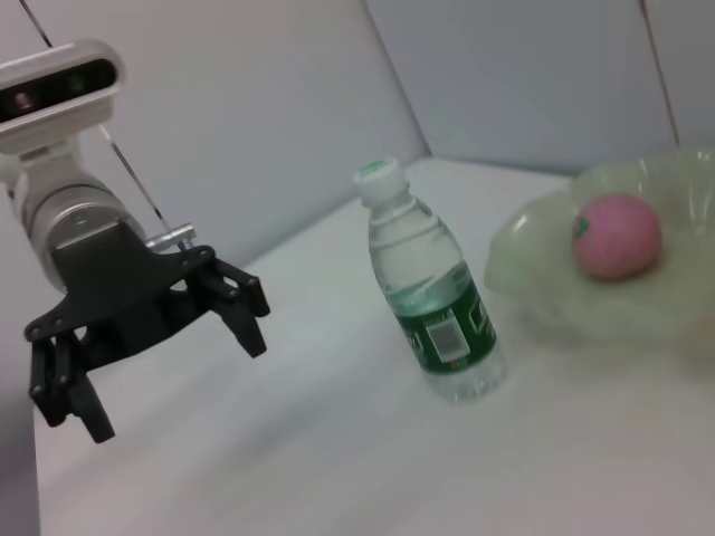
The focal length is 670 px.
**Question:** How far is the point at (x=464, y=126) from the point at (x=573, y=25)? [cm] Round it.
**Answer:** Best guess: 26cm.

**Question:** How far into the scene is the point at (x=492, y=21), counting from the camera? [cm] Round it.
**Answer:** Looks like 68cm.

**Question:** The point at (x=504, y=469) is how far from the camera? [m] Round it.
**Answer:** Close to 0.41m.

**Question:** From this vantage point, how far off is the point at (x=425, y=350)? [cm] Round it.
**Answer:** 46cm.

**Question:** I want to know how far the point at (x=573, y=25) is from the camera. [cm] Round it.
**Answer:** 59cm or so.

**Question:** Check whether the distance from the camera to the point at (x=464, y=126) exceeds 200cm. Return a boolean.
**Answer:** False

